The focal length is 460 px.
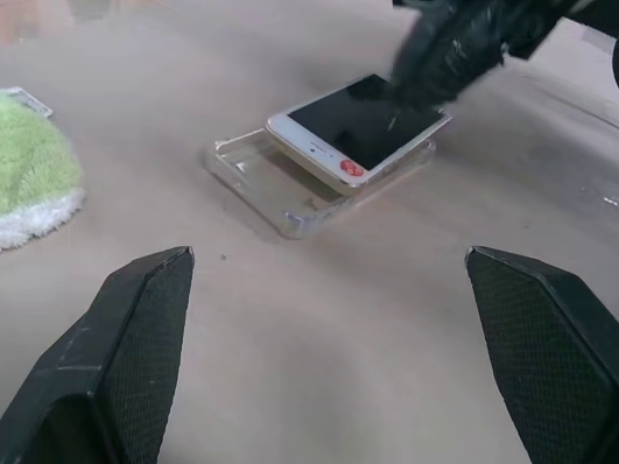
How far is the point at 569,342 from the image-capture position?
6.8cm

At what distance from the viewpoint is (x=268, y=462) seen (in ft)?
0.40

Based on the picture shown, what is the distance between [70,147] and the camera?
174mm

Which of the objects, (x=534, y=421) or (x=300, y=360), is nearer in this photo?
(x=534, y=421)

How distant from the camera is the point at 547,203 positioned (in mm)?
251

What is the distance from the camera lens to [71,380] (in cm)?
5.7

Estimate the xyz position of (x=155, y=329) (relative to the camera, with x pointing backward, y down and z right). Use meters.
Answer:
(-0.076, 0.016, -0.026)

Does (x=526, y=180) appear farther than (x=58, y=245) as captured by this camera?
Yes

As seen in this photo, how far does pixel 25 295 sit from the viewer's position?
136 mm

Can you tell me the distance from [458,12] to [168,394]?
16.9cm

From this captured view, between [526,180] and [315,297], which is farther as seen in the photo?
[526,180]

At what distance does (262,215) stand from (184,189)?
34mm

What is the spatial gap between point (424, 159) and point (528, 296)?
18.3 cm

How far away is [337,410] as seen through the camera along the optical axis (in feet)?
0.45

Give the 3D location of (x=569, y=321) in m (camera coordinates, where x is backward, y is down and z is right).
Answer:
(-0.069, 0.013, 0.039)

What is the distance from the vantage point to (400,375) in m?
0.15

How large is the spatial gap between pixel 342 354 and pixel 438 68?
0.11 meters

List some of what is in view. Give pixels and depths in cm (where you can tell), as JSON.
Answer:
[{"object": "clear plastic phone case", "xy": [266, 180]}, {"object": "white smartphone", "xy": [358, 128], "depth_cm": 22.7}]
